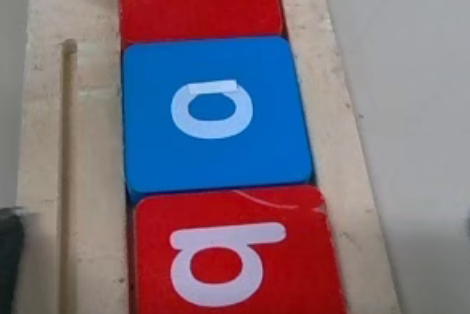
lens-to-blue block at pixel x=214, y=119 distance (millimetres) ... 110
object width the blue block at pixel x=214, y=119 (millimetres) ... 31
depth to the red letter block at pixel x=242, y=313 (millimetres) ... 92
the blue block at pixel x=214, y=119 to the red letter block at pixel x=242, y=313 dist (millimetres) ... 34
